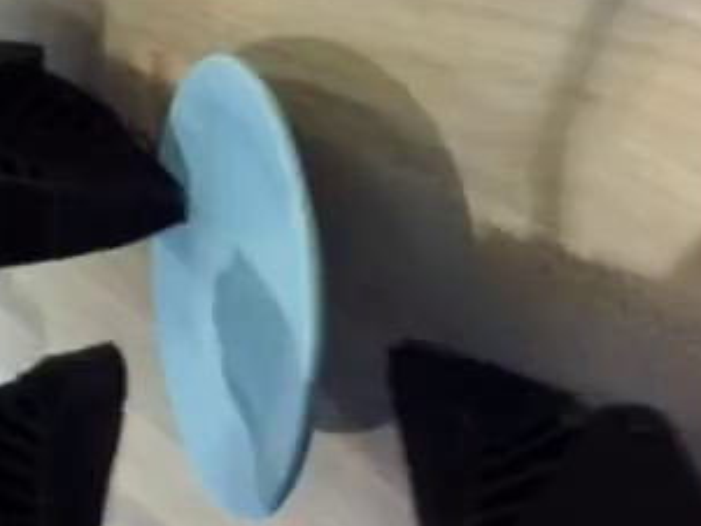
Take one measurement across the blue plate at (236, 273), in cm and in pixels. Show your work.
Actual span ≈ 10.8 cm
Edge pixels: (236, 59), (236, 515)
Apparent span = 515 - 59 = 456 px
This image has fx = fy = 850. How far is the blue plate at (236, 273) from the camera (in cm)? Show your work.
Distance = focal length * actual span / apparent span = 850 * 10.8 / 456 = 20.1 cm
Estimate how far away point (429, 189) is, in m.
0.197
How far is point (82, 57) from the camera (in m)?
0.263
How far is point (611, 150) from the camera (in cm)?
16.6
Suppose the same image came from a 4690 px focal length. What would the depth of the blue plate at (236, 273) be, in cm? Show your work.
Distance = focal length * actual span / apparent span = 4690 * 10.8 / 456 = 111.1 cm
